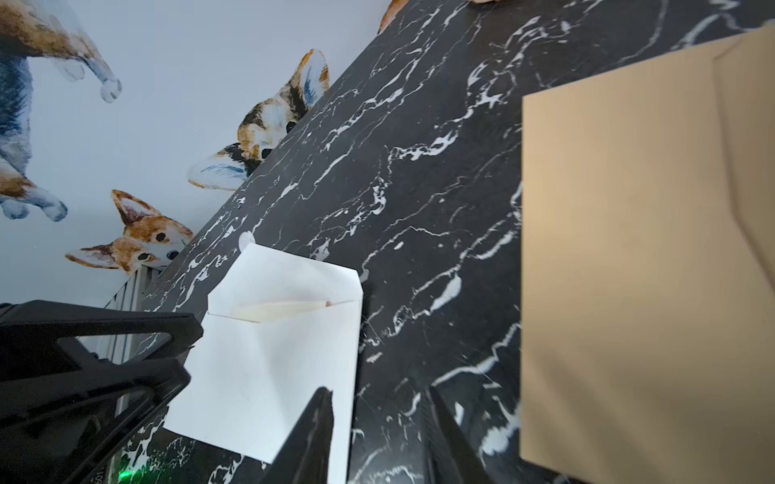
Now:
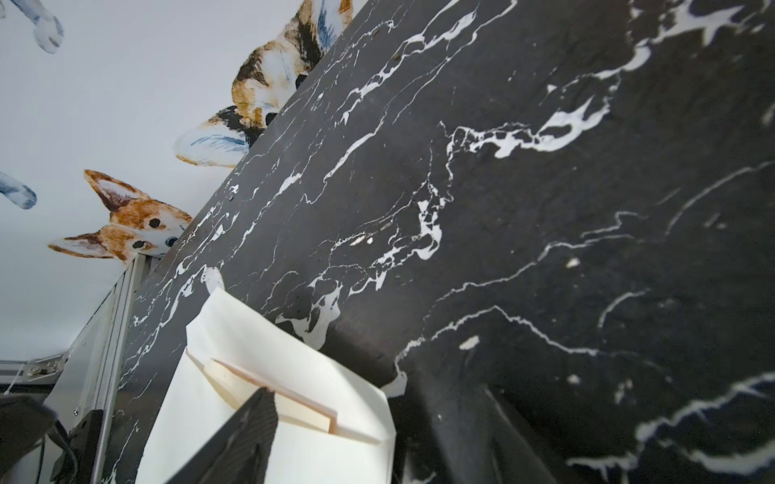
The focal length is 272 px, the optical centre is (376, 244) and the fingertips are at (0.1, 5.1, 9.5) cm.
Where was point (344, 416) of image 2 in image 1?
[334, 297]
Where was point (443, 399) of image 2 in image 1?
[386, 274]
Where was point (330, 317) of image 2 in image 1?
[323, 257]
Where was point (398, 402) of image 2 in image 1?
[364, 283]
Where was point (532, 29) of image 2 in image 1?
[429, 98]
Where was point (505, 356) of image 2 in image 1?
[414, 245]
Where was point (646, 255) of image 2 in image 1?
[467, 191]
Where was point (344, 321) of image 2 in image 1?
[332, 256]
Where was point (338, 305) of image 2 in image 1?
[328, 250]
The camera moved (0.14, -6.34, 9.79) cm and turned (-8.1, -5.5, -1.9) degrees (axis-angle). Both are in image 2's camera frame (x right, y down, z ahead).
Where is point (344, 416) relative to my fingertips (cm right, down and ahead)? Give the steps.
Same point in image 1: (334, 297)
Lens distortion: small
Corrected for the turn = (334, 297) rotated by (8.1, 5.5, 1.9) degrees = (360, 257)
Shift in y = 257 - 416 = -159 px
Pixels from centre = 257 - 244 = 13 px
Depth = (focal length * move down - pixels from centre * move ahead) / shift = (272 * (-6.34) - 13 * 9.79) / (-159) = (-1724.48 - 127.27) / (-159) = -1851.75 / (-159) = 11.6 cm
Right of the camera: about -1.3 cm
Down from the camera: about 6.8 cm
Offset = (right, down, depth) - fingertips = (-1.3, 6.8, 11.6) - (0.1, 5.1, 9.5) = (-1.4, 1.7, 2.1) cm
Is that point where the fingertips would close? no
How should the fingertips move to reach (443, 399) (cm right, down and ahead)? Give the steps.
Same point in image 1: (386, 274)
Lens distortion: small
Corrected for the turn = (386, 274) rotated by (8.1, 5.5, 1.9) degrees = (412, 236)
Shift in y = 236 - 399 = -163 px
Pixels from centre = 236 - 244 = -8 px
Depth = (focal length * move down - pixels from centre * move ahead) / shift = (272 * (-6.34) - (-8) * 9.79) / (-163) = (-1724.48 - (-78.32)) / (-163) = -1646.16 / (-163) = 10.1 cm
Right of the camera: about 2.5 cm
Down from the camera: about 5.4 cm
Offset = (right, down, depth) - fingertips = (2.5, 5.4, 10.1) - (0.1, 5.1, 9.5) = (2.4, 0.3, 0.6) cm
Is that point where the fingertips would close? maybe
